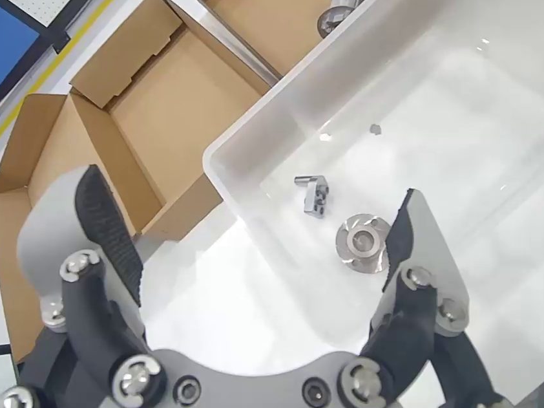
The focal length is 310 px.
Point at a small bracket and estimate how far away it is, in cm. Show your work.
Pixel: (314, 195)
Endpoints: (311, 175), (311, 214)
Size in the image = 214 - 175 = 39 px
Actual size ≈ 4.0 cm
Depth = focal length × actual size / size in the image = 310 × 4.0 / 39 = 31.8 cm
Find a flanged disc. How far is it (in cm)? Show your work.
Pixel: (360, 242)
Endpoints: (359, 272), (365, 213)
Size in the image = √((365 - 359)² + (272 - 213)²) = 59 px
Actual size ≈ 5.5 cm
Depth = focal length × actual size / size in the image = 310 × 5.5 / 59 = 28.9 cm
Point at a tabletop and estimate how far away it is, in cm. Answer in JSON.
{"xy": [216, 286], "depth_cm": 35.7}
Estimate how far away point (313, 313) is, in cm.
22.5
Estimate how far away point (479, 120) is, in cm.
28.0
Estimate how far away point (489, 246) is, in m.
0.25
